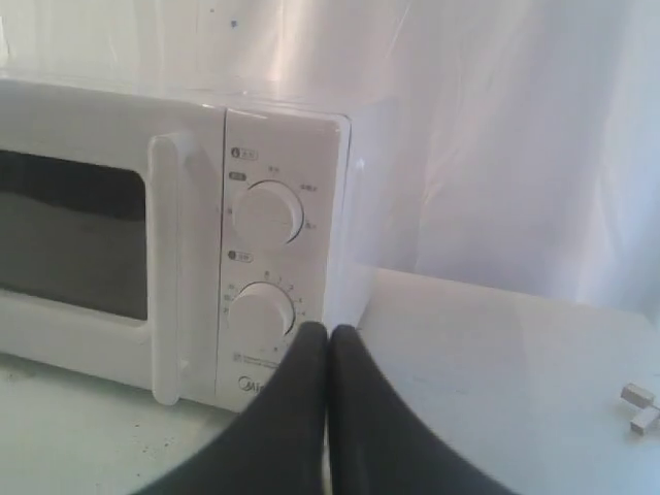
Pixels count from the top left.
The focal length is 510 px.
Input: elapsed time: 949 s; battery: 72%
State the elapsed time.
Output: 949 s
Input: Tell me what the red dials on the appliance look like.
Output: The dials are white, not red.
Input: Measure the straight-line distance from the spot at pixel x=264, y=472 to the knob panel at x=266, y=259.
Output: 11.9 in
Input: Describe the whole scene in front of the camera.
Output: A white microwave oven with a dark door window, a vertical handle and two round dials stands on a pale surface at the left. Behind it hangs a white, slightly wrinkled sheet-like backdrop, and a couple of small light-coloured pieces lie near the right edge. Dark gripper fingers reach up from the bottom of the view.
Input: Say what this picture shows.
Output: It shows a white microwave on a light surface against a white backdrop, seen from behind a dark gripper.
